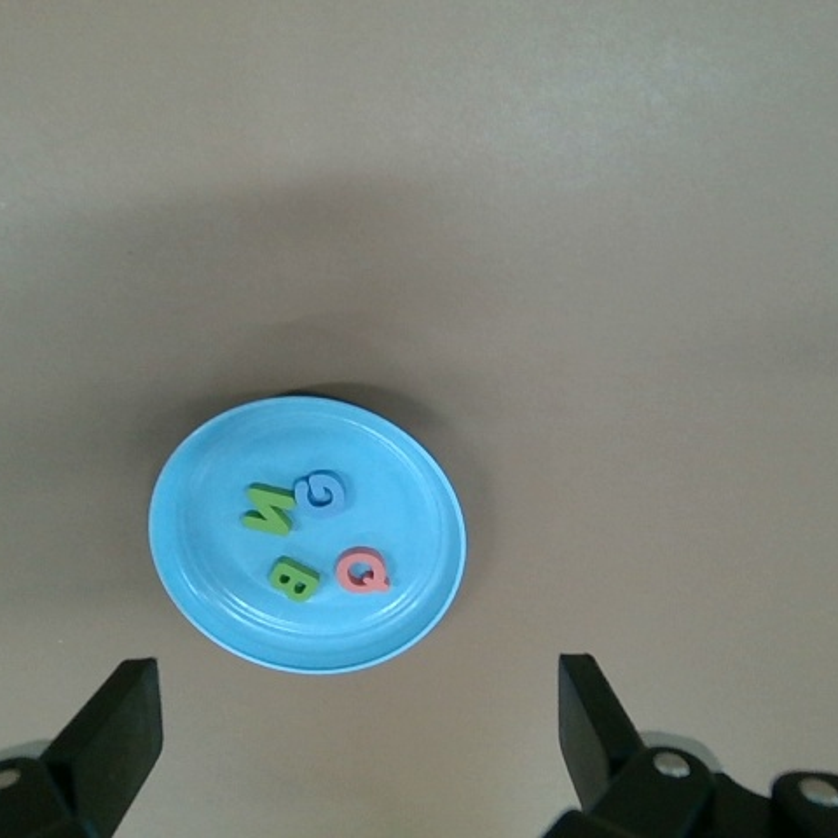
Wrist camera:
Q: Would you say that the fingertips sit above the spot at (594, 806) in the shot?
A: yes
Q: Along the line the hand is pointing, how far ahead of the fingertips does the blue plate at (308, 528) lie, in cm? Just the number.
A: 27.6
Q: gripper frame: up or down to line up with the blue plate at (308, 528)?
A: down
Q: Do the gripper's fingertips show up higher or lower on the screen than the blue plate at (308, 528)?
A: lower
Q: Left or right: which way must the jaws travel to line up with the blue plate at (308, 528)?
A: left
